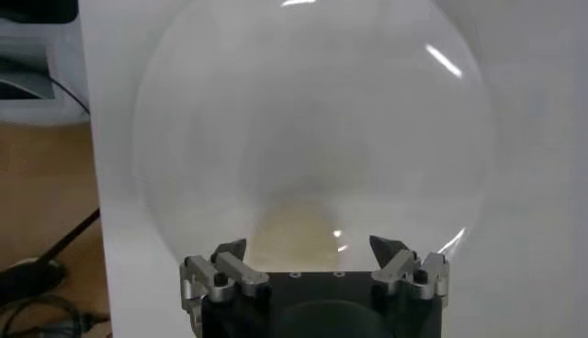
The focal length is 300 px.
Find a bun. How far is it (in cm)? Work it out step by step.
Pixel: (299, 234)
Opposite edges: (249, 237), (335, 237)
Size in the image = 335 - 249 = 86 px
Actual size: about 8.0 cm
Distance from the camera = focal length * actual size / size in the image = 300 * 8.0 / 86 = 27.9 cm
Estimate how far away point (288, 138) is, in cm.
27.1
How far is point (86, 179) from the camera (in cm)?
90.7
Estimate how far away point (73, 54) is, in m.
0.690
